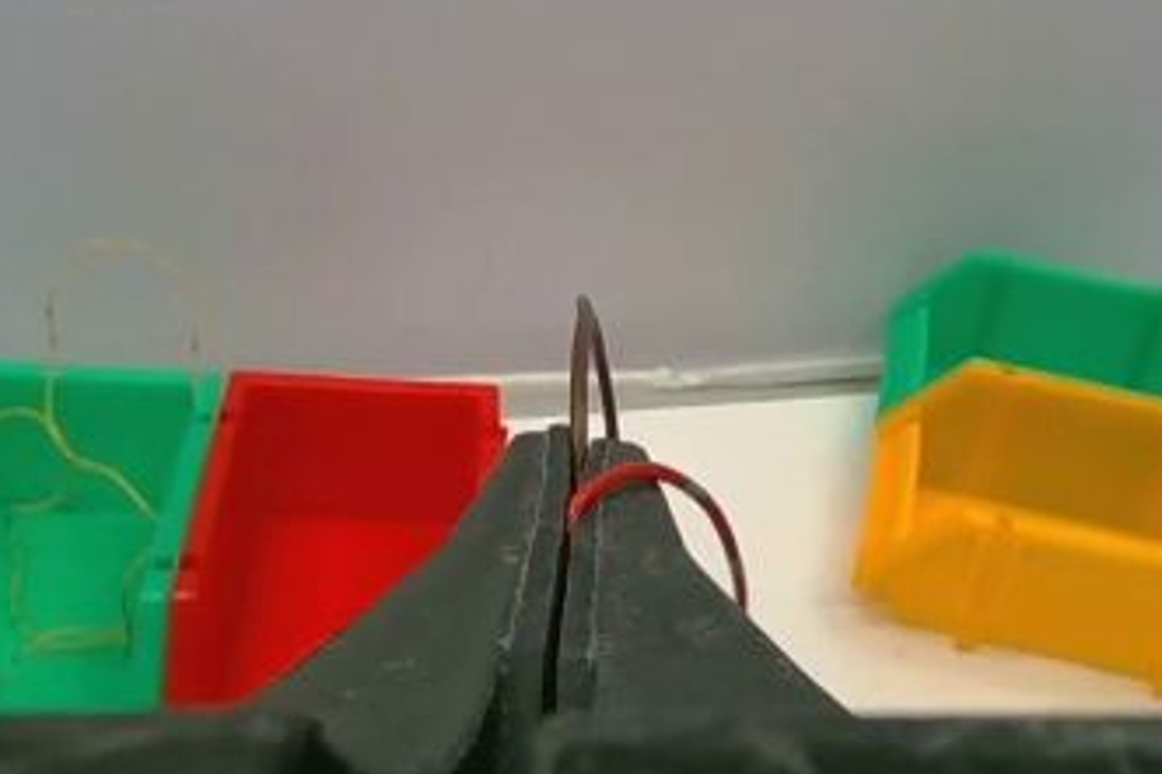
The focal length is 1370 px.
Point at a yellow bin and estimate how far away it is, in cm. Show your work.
Position in the image: (1121, 488)
Endpoints: (1056, 655), (1111, 391)
Apparent span = √((1111 - 1056)² + (655 - 391)²) = 270 px
Actual span ≈ 13.2 cm
Depth = focal length × actual span / apparent span = 1370 × 13.2 / 270 = 67.0 cm
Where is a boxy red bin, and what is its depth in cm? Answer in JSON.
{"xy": [341, 478], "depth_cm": 62.3}
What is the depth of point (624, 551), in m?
0.107
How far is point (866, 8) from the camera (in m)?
0.706
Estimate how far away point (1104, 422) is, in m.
0.667
